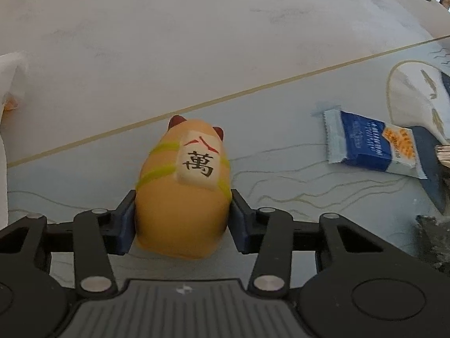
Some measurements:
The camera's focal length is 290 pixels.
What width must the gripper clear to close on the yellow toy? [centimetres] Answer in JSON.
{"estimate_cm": 4.0}

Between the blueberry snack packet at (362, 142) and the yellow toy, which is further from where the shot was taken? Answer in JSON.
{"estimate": "blueberry snack packet"}

